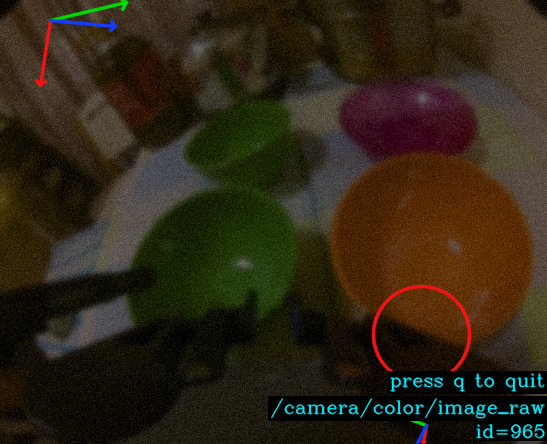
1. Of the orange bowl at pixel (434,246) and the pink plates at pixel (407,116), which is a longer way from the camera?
the pink plates
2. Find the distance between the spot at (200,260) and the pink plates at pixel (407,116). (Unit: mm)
330 mm
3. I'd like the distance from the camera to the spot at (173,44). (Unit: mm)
1091 mm
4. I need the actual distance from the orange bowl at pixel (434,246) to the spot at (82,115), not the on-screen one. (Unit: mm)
1706 mm
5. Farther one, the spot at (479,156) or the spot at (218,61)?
the spot at (218,61)
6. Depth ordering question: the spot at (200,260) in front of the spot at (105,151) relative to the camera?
yes
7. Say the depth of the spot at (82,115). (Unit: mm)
1076 mm
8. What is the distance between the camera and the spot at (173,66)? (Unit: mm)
426 mm
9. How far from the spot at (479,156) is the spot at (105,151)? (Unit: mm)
1731 mm
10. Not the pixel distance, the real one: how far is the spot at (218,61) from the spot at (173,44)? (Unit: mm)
1135 mm
